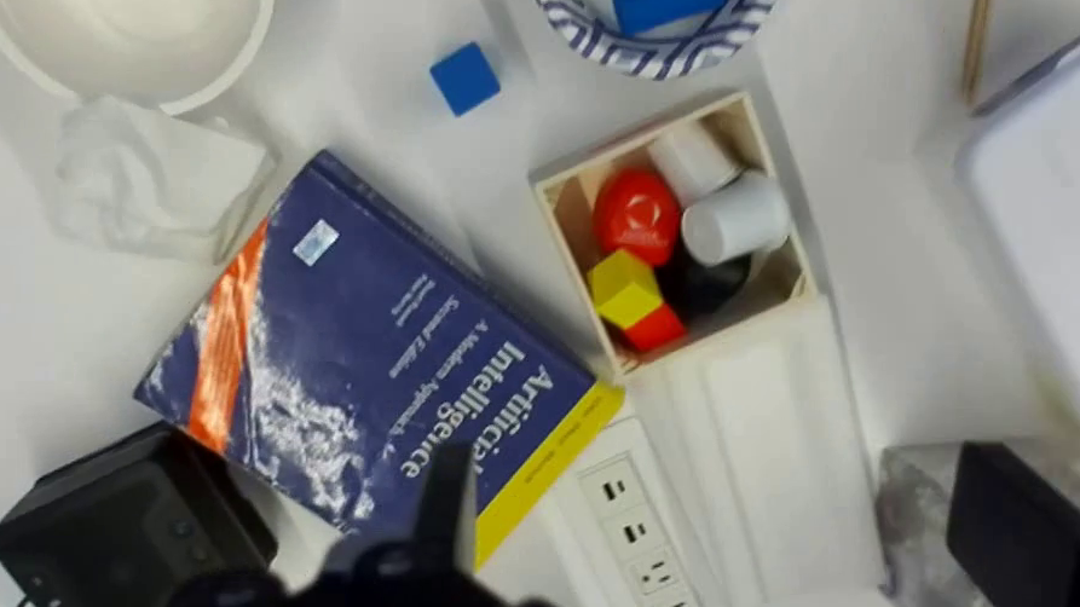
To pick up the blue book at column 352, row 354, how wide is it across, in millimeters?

243 millimeters

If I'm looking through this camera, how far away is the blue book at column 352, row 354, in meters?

0.550 meters

